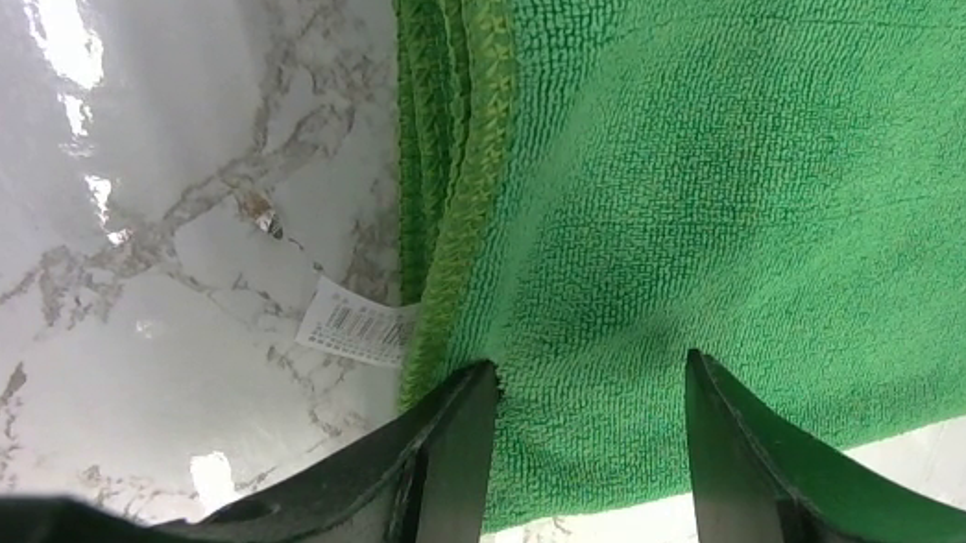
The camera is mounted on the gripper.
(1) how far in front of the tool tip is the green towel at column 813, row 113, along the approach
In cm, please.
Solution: about 2.8 centimeters
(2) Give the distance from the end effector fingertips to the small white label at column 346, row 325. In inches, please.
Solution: about 1.9 inches
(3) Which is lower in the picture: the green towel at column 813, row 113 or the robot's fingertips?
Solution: the robot's fingertips
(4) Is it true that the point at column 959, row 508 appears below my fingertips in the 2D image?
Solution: yes
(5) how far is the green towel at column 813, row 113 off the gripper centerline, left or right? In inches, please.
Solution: right: 1.7 inches
